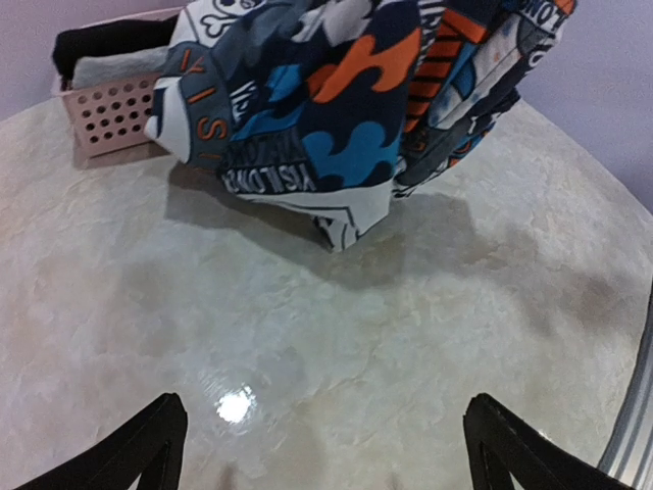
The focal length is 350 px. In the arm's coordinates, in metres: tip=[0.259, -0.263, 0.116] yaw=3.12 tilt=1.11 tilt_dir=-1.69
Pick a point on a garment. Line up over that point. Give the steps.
Garment: at (120, 36)
Spot straight below the gripper: (289, 445)
Gap right in the image ≈ -0.174 m
Gap up in the image ≈ 0.254 m
Image right, in the arm's axes = (cos(yaw), sin(yaw)) = (cos(3.12), sin(3.12)) = (-1.000, 0.022)
Image up, in the arm's axes = (-sin(yaw), cos(yaw)) = (-0.022, -1.000)
Move = gap right · image right + gap up · image up = -0.174 · (-1.000, 0.022) + 0.254 · (-0.022, -1.000) = (0.168, -0.258) m
Goal = tip + move = (0.259, -0.263) + (0.168, -0.258) = (0.427, -0.521) m
Distance to move = √(0.168² + (-0.258)²) = 0.308 m
Lined up before moving (within 0.02 m)? 0.308 ≥ 0.02, so no
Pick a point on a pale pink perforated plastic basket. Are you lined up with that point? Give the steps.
Pale pink perforated plastic basket: at (109, 112)
Spot straight below the gripper: (289, 445)
Gap right in the image ≈ -0.189 m
Gap up in the image ≈ 0.239 m
Image right, in the arm's axes = (cos(yaw), sin(yaw)) = (cos(3.12), sin(3.12)) = (-1.000, 0.022)
Image up, in the arm's axes = (-sin(yaw), cos(yaw)) = (-0.022, -1.000)
Move = gap right · image right + gap up · image up = -0.189 · (-1.000, 0.022) + 0.239 · (-0.022, -1.000) = (0.184, -0.243) m
Goal = tip + move = (0.259, -0.263) + (0.184, -0.243) = (0.443, -0.506) m
Distance to move = √(0.184² + (-0.243)²) = 0.305 m
Lined up (within 0.02 m)? 0.305 ≥ 0.02, so no
